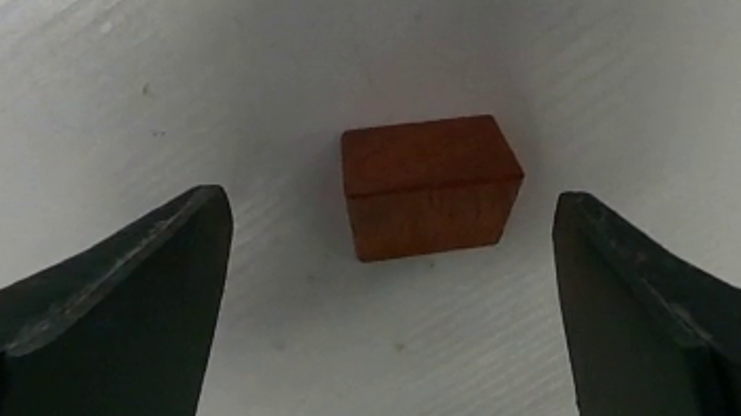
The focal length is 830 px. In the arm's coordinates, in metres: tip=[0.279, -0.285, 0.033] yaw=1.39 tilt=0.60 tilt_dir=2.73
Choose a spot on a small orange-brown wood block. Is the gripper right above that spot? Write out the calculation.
Small orange-brown wood block: at (434, 185)
Where the gripper would land: (391, 208)
Offset right in the image ≈ 0.007 m
Offset up in the image ≈ 0.006 m
Image right, in the arm's axes = (cos(yaw), sin(yaw)) = (cos(1.39), sin(1.39)) = (0.180, 0.984)
Image up, in the arm's axes = (-sin(yaw), cos(yaw)) = (-0.984, 0.180)
Move = offset right · image right + offset up · image up = 0.007 · (0.180, 0.984) + 0.006 · (-0.984, 0.180) = (-0.005, 0.008) m
Target = tip + move = (0.279, -0.285) + (-0.005, 0.008) = (0.274, -0.277) m
Length of the move = √((-0.005)² + 0.008²) = 0.009 m
Lined up (within 0.02 m)? 0.009 < 0.02, so yes
